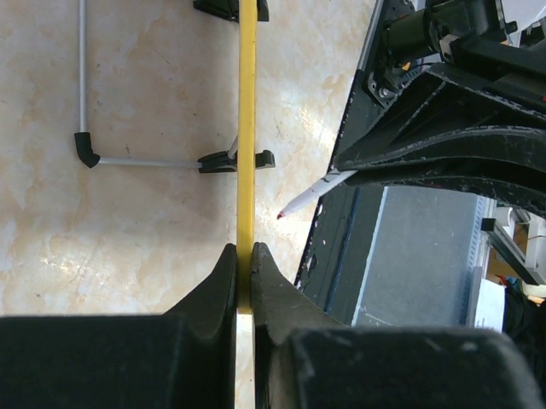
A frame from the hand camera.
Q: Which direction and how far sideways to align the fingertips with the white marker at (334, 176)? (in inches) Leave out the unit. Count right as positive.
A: +2.4
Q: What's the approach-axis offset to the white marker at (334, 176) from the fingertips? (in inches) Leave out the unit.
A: 3.7
